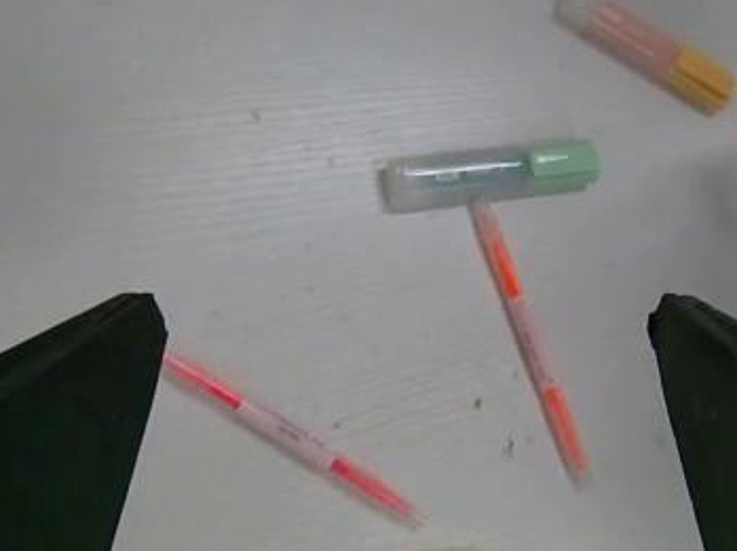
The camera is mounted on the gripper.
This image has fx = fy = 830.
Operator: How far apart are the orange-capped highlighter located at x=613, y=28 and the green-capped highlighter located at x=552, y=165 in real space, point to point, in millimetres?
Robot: 98mm
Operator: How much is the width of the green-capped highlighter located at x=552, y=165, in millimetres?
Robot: 25mm
